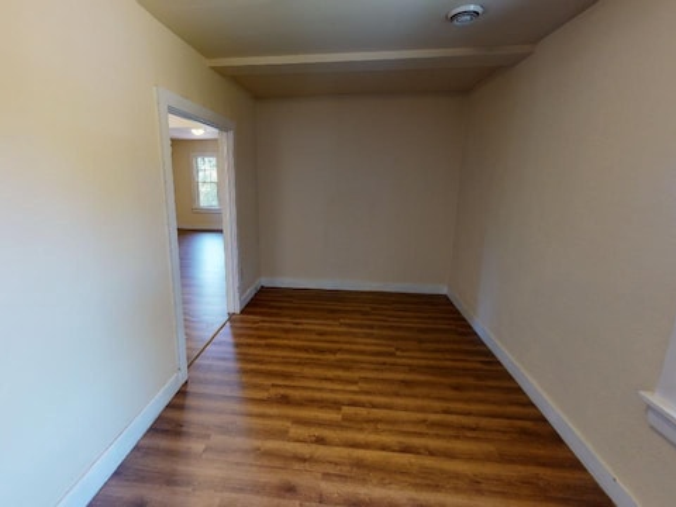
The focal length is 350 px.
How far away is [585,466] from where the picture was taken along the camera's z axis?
1855 mm

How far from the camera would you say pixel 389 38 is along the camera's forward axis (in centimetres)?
230

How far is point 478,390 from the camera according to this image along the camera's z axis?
2493 mm

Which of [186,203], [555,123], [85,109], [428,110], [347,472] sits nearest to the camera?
[85,109]

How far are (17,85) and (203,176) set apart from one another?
25.7 feet

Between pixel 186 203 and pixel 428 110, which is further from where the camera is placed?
pixel 186 203

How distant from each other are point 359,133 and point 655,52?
2.77m

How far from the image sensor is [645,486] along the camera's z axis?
5.01ft

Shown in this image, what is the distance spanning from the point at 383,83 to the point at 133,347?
3076 mm

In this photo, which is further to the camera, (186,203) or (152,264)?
(186,203)

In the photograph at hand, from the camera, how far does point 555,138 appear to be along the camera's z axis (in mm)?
2230

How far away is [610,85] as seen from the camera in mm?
1794

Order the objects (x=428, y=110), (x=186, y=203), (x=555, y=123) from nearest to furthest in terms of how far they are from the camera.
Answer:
(x=555, y=123) → (x=428, y=110) → (x=186, y=203)

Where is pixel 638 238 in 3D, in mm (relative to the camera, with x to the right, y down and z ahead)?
(1233, -61, 1602)

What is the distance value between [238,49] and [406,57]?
119 cm

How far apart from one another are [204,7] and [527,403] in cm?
298

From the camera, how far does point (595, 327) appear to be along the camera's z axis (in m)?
1.86

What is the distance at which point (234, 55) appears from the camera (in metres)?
2.52

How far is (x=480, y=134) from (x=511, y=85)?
2.21 feet

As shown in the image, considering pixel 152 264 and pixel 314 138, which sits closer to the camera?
pixel 152 264

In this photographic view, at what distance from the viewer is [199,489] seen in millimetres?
1588

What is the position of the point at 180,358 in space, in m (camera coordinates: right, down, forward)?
(-1.08, 0.72, 2.32)

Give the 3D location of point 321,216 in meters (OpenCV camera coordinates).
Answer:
(-0.22, -0.45, 4.29)
